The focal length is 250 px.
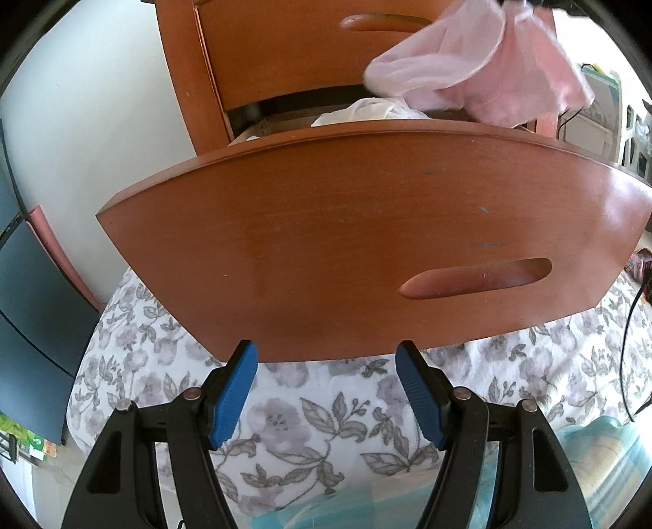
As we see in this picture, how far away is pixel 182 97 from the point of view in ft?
0.61

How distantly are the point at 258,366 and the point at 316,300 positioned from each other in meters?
0.23

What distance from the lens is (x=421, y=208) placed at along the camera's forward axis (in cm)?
8.4

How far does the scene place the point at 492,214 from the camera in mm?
83

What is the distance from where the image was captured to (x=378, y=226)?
9.0 cm

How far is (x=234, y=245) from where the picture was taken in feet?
0.32

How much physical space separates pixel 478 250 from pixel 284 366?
10.62 inches

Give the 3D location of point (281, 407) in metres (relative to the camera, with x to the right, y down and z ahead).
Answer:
(-0.052, 0.151, 0.266)

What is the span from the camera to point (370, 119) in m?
0.15

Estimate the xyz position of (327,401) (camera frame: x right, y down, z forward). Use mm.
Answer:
(3, 141, 264)

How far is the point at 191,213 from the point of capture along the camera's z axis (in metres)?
0.08

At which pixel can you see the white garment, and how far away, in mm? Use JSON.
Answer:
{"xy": [371, 112], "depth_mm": 150}

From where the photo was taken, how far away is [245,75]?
0.19 m

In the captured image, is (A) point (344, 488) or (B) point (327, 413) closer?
(A) point (344, 488)

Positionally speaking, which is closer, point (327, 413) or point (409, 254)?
point (409, 254)

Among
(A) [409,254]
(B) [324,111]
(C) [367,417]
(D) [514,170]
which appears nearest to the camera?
(D) [514,170]

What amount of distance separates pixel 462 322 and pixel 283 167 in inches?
5.43
